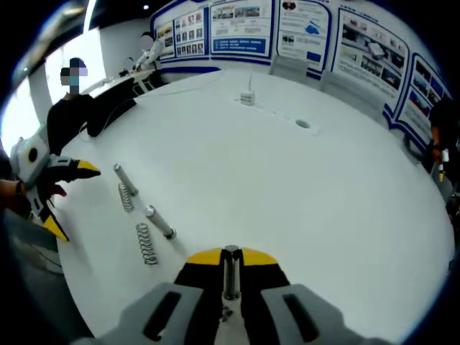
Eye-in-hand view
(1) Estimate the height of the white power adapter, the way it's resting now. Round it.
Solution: About 4 centimeters
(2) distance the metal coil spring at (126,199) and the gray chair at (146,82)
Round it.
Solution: About 230 centimeters
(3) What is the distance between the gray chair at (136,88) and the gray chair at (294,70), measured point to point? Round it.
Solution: About 208 centimeters
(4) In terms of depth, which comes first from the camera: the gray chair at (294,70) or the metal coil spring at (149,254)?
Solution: The metal coil spring
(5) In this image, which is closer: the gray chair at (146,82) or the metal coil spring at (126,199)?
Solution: The metal coil spring
